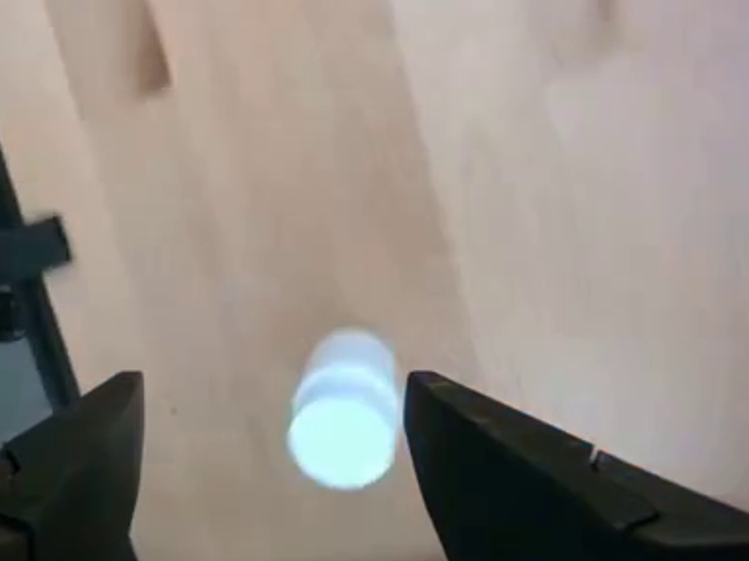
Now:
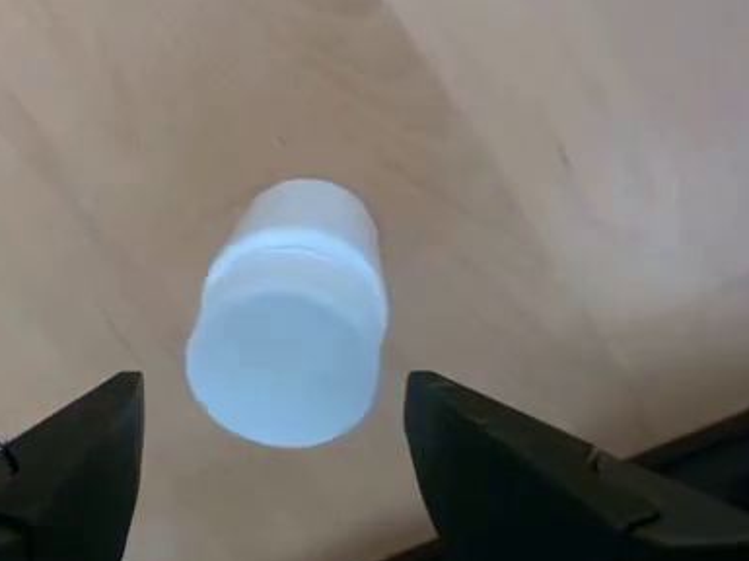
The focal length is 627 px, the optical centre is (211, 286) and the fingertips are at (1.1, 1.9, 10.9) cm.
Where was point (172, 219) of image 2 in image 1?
[277, 326]
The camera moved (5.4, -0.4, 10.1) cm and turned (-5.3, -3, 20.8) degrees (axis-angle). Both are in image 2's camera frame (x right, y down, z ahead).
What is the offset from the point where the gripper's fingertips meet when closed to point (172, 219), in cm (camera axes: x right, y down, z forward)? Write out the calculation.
Match in image 1: (277, 326)
Lens distortion: small
Corrected for the turn = (277, 326) rotated by (5.3, 3, -20.8) degrees = (309, 237)
Parallax in x = 309 - 172 = 137 px
Pixels from centre = 309 - 211 = 98 px
Depth = (focal length · move right - pixels from centre · move ahead) / parallax = (627 · 5.4 - 98 · 10.1) / 137 = (3385.8 - 989.8) / 137 = 2396 / 137 = 17.5 cm
Right of the camera = (x - centre x) · depth / focal length = (172 - 211) · 17.5 / 627 = -1.1 cm
Down from the camera = (y - centre y) · depth / focal length = (219 - 286) · 17.5 / 627 = -1.9 cm
From the fingertips = (right, down, depth) - fingertips = (-1.1, -1.9, 17.5) - (1.1, 1.9, 10.9) = (-2.2, -3.8, 6.6) cm
Between the fingers? no
